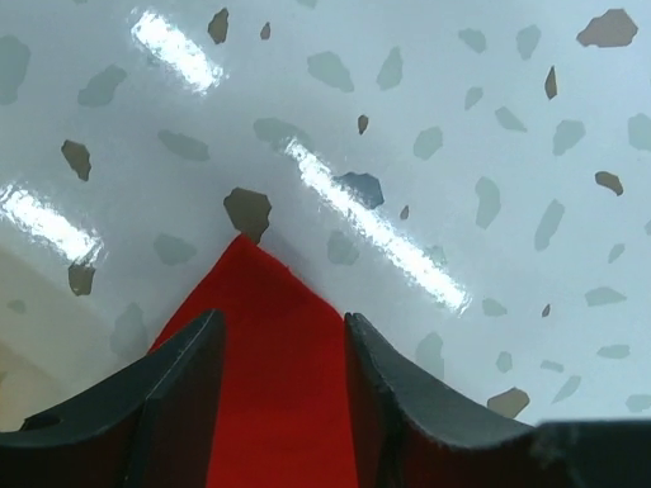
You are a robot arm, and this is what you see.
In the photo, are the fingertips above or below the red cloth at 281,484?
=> Above.
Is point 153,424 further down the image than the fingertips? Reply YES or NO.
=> YES.
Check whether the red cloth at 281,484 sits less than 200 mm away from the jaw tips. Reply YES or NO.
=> YES.
